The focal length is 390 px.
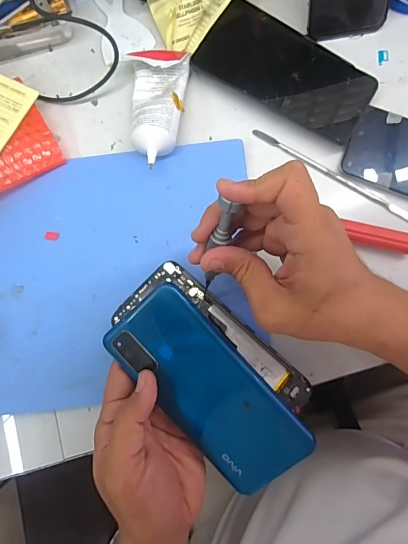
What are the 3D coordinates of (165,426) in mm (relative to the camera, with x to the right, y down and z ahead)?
(-30, 118, 316)

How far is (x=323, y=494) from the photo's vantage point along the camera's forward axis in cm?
36.2

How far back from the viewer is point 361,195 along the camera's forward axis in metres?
0.346

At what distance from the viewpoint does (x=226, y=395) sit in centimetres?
29.3

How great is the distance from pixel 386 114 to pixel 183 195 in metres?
0.206

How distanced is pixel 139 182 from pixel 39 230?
0.328 ft

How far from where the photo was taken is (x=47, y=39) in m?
0.377

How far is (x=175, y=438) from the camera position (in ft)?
1.031

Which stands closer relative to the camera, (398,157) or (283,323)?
(283,323)

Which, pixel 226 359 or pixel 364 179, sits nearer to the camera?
pixel 226 359

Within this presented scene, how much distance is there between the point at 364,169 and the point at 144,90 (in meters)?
0.222

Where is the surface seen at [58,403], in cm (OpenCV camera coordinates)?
(-12.3, 11.0, 34.7)

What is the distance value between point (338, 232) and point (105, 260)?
0.679 ft

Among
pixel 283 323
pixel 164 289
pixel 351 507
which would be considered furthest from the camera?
pixel 351 507

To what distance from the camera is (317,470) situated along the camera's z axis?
388 millimetres

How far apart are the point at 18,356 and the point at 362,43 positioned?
1.437ft

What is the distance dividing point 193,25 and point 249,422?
1.157 feet

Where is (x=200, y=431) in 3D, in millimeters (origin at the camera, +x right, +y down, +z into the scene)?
(-2, 116, 300)

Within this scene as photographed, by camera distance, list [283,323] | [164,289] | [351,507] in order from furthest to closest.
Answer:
[351,507], [164,289], [283,323]

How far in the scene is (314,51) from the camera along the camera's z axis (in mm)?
347

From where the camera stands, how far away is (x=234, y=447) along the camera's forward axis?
30.1cm

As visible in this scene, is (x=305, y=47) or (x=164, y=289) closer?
(x=164, y=289)

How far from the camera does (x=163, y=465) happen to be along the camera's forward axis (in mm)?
280
